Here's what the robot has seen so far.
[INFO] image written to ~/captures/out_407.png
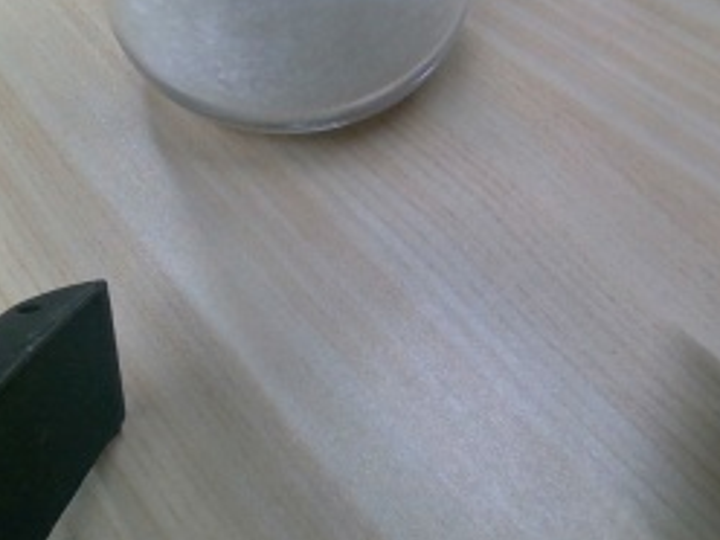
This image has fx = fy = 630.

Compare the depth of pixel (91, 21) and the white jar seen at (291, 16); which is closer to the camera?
white jar seen at (291, 16)
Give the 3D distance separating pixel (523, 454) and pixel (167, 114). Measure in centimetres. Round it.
13
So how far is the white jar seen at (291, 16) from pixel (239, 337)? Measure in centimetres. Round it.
7
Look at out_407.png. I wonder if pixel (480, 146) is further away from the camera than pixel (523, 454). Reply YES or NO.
YES
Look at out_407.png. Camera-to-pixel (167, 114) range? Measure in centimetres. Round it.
17
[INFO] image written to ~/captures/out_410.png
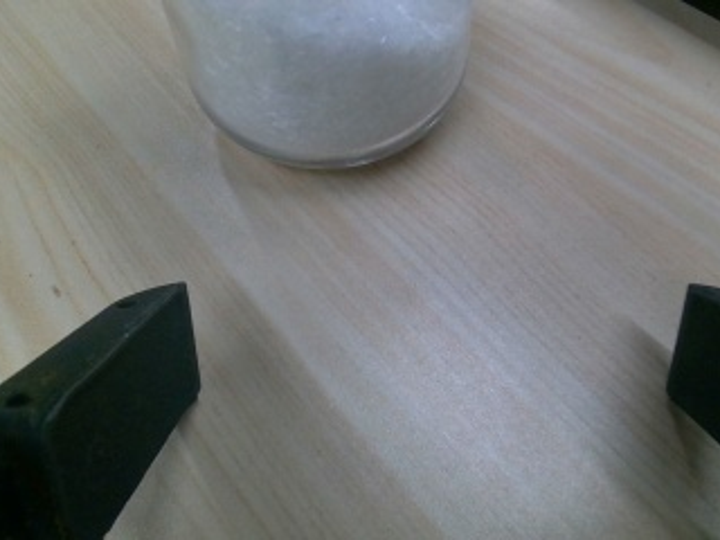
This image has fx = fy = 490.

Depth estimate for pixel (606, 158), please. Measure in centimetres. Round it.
17
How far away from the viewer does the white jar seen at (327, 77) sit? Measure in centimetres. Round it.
13
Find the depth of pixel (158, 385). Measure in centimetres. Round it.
9
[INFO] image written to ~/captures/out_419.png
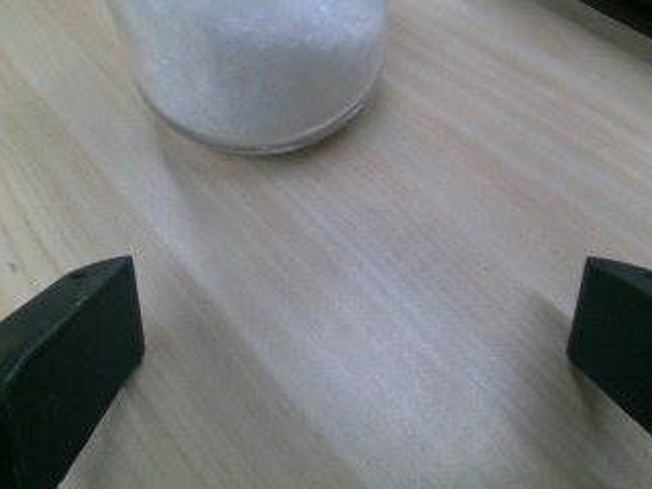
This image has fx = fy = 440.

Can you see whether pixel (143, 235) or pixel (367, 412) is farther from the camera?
pixel (143, 235)
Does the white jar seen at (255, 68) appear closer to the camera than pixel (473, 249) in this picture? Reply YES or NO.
YES
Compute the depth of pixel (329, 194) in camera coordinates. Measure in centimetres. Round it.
16
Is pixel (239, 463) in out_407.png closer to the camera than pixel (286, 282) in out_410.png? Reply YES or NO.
YES
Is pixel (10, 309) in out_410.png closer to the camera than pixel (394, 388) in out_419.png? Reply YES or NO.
NO
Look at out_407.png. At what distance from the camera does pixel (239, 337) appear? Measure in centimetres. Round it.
14
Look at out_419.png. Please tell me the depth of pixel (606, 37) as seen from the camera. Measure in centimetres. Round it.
20
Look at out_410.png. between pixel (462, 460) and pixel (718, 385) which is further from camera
pixel (462, 460)
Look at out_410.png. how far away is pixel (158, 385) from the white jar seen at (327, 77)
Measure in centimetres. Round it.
9
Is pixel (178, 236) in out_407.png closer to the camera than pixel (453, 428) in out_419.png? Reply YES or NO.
NO
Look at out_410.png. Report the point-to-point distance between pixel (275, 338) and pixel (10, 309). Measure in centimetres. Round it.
8
